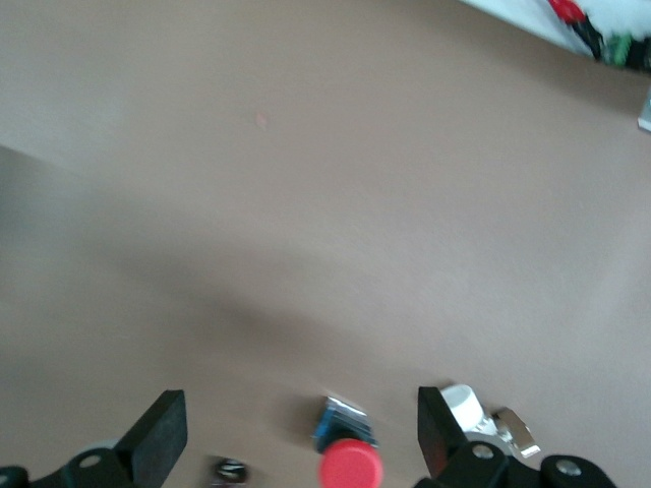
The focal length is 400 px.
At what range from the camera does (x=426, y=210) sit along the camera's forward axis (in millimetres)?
323

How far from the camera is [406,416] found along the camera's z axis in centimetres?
32.6

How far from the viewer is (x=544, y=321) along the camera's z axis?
33.2 centimetres

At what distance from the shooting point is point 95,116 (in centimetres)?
30.4

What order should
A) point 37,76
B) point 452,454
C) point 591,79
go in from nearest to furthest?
1. point 452,454
2. point 37,76
3. point 591,79

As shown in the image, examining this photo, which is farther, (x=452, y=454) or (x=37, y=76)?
(x=37, y=76)

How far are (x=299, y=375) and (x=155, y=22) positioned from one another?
0.302m

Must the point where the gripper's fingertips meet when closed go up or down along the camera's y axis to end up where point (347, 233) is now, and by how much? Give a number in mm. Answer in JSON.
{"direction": "up", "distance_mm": 74}

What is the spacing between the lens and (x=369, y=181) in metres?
0.320

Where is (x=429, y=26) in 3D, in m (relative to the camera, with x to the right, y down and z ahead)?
(0.083, -0.181, 0.320)

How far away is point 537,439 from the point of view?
1.095 feet

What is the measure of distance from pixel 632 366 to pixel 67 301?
1.548ft

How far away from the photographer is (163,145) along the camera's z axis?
0.308 metres

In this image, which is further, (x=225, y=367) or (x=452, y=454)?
(x=225, y=367)

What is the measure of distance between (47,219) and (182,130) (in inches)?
4.93

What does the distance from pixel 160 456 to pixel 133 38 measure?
0.308m

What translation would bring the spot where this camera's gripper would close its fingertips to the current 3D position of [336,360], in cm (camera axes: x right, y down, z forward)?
(1.6, 2.9, 15.7)

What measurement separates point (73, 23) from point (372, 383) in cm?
36.9

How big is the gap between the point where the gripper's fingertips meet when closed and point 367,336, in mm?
164

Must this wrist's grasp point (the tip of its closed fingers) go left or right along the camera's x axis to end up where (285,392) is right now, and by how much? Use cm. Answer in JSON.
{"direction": "left", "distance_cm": 2.5}

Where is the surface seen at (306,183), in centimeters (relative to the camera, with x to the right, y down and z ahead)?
(-1.8, -5.2, 31.6)

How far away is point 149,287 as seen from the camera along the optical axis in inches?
12.20

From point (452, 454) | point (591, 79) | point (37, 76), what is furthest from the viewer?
point (591, 79)

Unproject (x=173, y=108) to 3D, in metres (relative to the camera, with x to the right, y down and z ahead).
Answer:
(-0.122, -0.110, 0.308)

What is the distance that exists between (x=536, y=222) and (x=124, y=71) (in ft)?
1.162

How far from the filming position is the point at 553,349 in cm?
33.3
